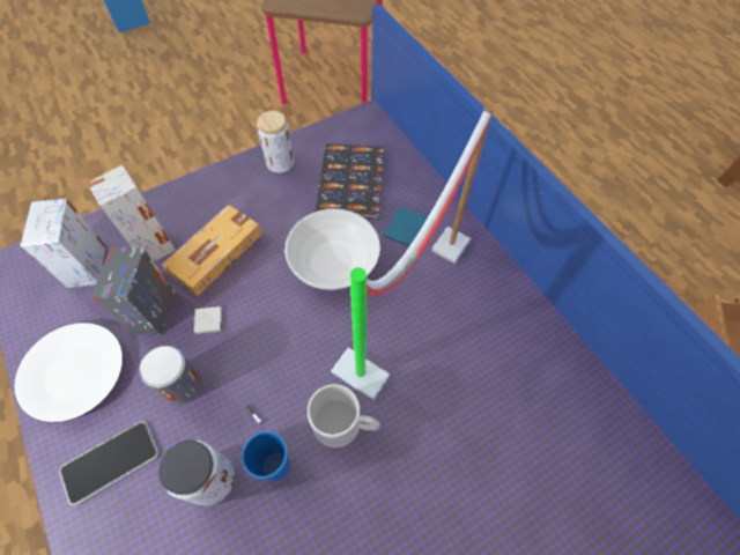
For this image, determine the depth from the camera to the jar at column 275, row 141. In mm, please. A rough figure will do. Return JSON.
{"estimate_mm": 1080}
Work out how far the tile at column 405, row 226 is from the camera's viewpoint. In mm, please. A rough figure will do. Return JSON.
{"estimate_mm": 1092}
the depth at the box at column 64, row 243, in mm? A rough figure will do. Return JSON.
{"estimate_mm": 899}
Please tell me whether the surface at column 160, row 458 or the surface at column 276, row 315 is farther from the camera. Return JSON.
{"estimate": "surface at column 276, row 315"}
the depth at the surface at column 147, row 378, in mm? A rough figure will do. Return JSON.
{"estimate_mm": 806}
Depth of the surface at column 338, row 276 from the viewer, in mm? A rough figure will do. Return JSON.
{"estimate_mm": 1027}
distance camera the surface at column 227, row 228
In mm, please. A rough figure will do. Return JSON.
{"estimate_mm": 1046}
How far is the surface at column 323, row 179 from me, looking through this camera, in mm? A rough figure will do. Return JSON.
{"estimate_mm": 1145}
